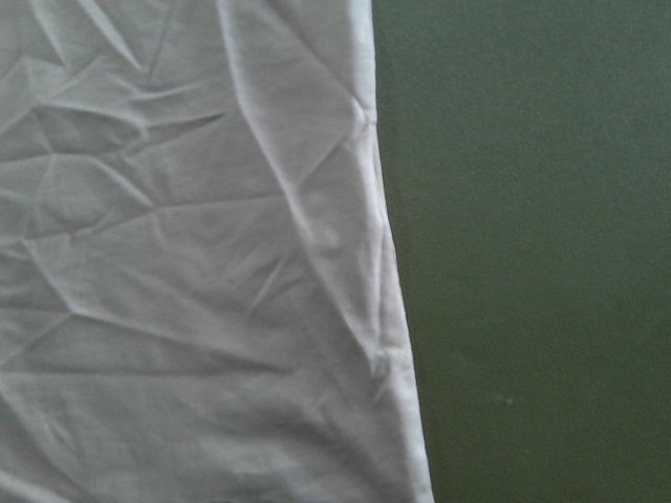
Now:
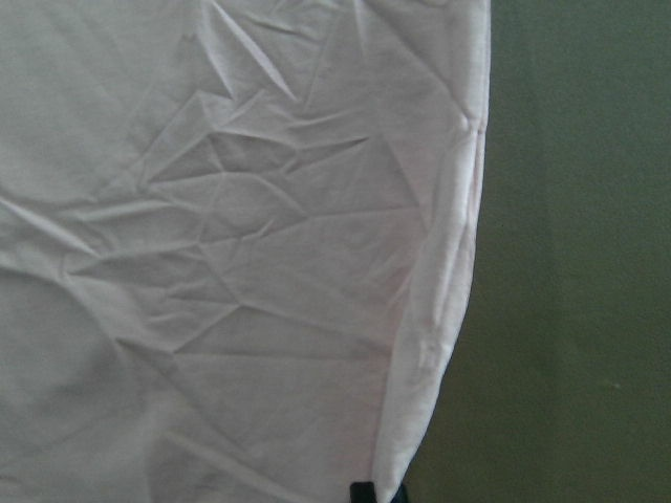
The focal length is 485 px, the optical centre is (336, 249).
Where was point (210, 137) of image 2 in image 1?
[36, 112]
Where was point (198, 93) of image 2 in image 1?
[24, 59]
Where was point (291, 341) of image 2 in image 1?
[134, 355]
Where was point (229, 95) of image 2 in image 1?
[60, 62]
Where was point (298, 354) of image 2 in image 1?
[142, 371]
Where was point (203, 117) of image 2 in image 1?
[29, 88]
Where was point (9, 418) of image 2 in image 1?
out of view
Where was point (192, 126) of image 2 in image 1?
[16, 98]
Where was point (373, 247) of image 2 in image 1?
[231, 243]
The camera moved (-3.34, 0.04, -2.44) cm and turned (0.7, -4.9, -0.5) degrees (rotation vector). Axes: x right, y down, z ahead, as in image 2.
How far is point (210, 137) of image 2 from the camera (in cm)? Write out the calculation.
Match in image 1: (36, 112)
Lens distortion: small
With the camera's turn undone = (36, 112) rotated by (-0.7, 4.9, 0.5) degrees = (93, 122)
Shift in x = 93 - 210 = -117 px
Pixels from centre = 93 - 336 = -243 px
Depth = (focal length * move right - pixels from centre * move ahead) / shift = (485 * (-3.34) - (-243) * (-2.44)) / (-117) = (-1619.9 - 592.92) / (-117) = -2212.82 / (-117) = 18.9 cm
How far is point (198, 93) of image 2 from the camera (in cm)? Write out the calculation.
Match in image 1: (24, 59)
Lens distortion: small
With the camera's turn undone = (24, 59) rotated by (-0.7, 4.9, 0.5) degrees = (82, 72)
Shift in x = 82 - 198 = -116 px
Pixels from centre = 82 - 336 = -254 px
Depth = (focal length * move right - pixels from centre * move ahead) / shift = (485 * (-3.34) - (-254) * (-2.44)) / (-116) = (-1619.9 - 619.76) / (-116) = -2239.66 / (-116) = 19.3 cm
